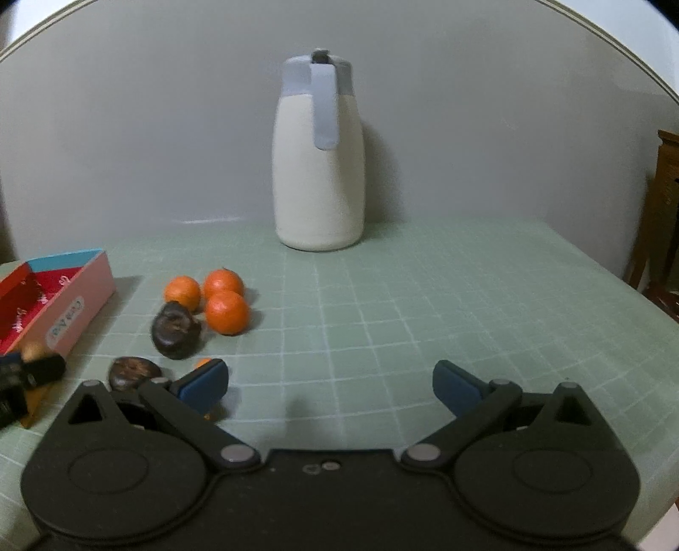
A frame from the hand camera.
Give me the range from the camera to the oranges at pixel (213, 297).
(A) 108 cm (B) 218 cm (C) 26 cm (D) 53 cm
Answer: (C) 26 cm
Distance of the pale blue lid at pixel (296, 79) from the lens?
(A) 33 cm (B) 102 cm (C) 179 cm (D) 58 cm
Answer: (A) 33 cm
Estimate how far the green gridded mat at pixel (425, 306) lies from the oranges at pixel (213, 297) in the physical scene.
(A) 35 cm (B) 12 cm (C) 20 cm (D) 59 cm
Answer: (C) 20 cm
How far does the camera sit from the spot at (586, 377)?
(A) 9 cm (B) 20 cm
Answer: (B) 20 cm
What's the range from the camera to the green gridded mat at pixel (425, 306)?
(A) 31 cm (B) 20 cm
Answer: (A) 31 cm
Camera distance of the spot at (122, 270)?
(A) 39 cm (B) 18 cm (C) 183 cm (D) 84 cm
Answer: (A) 39 cm
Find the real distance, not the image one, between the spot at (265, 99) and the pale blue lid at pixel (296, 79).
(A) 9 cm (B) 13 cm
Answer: (B) 13 cm
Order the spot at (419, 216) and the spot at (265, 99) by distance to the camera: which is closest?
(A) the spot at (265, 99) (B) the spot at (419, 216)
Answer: (A) the spot at (265, 99)
